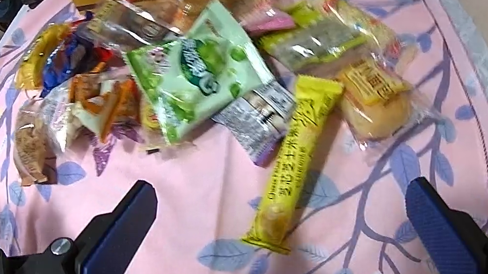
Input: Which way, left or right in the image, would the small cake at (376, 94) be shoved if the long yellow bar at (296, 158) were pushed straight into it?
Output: right
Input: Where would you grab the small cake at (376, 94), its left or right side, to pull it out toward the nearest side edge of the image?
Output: right
